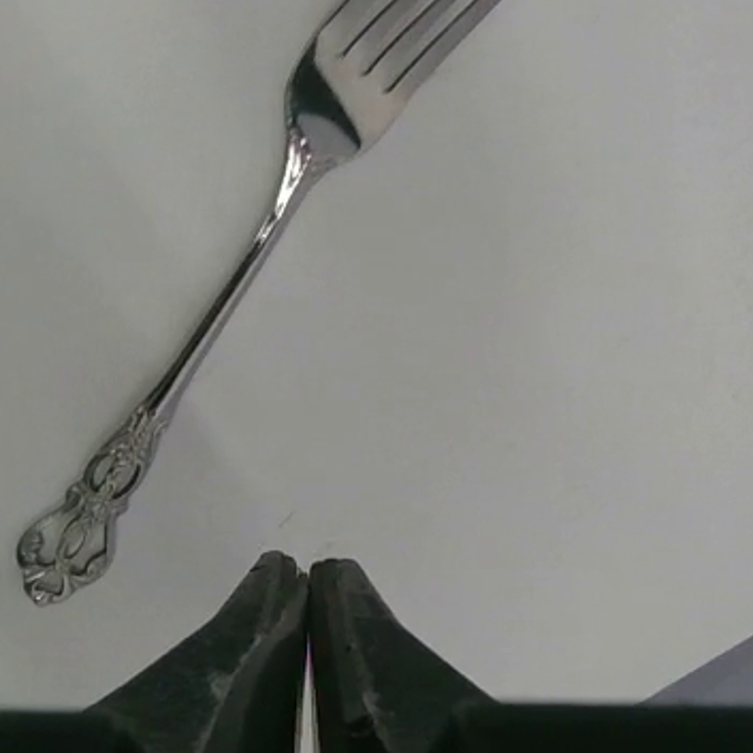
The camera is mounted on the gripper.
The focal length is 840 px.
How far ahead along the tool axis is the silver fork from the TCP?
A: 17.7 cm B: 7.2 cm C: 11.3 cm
C
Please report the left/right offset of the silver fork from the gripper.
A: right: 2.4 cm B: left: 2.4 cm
A
